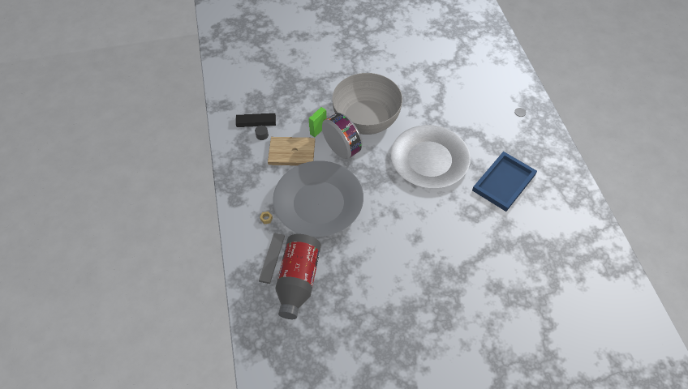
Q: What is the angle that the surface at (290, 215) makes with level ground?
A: 28°
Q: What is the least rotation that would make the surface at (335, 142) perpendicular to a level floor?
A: 0°
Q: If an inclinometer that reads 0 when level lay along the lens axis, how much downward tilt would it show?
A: 57°
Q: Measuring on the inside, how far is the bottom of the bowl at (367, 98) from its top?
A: 5.4 cm
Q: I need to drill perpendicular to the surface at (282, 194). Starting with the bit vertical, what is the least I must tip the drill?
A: 30°
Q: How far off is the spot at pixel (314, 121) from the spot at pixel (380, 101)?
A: 15.8 cm
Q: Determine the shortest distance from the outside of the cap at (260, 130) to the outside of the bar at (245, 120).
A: 1.2 cm
